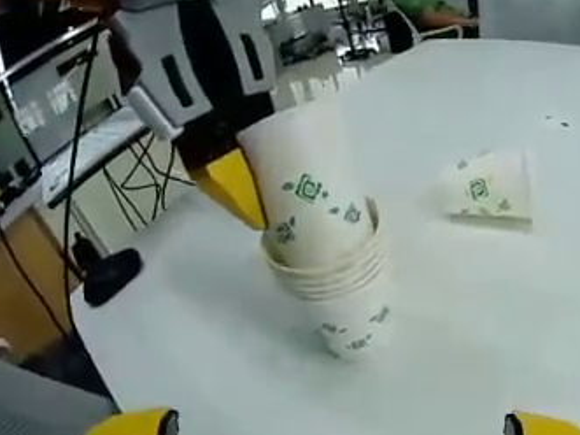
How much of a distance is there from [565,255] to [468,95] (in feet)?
1.373

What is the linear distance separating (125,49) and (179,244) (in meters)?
0.356

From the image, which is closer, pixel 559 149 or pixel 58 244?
pixel 559 149

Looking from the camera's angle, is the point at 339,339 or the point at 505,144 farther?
the point at 505,144

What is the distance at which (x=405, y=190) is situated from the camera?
402 mm

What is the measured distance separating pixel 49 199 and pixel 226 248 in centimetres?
25.9

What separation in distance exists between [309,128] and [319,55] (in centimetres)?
524.0

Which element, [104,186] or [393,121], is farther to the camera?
[104,186]

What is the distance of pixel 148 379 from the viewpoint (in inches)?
11.95

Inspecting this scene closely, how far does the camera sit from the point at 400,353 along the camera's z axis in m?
0.244

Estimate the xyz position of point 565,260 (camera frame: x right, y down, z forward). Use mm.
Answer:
(229, 34, 244)

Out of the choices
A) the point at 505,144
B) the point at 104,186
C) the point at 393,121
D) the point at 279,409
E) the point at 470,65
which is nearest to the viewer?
the point at 279,409

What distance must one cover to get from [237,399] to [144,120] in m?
0.211

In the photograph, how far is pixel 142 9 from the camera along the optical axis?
0.463 feet

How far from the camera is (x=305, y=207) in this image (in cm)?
18.6

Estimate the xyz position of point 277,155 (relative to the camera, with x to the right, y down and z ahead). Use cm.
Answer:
(-0.6, -3.0, 17.8)

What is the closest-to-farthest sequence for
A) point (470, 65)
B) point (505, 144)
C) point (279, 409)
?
point (279, 409), point (505, 144), point (470, 65)

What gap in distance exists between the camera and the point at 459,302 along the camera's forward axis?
25.8cm

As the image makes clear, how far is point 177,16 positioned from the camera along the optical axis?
155mm

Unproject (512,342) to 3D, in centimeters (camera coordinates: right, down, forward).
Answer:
(15.4, 8.8, 21.2)

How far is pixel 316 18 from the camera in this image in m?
4.735

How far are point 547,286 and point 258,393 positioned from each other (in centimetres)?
24.2

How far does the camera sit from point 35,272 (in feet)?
4.729
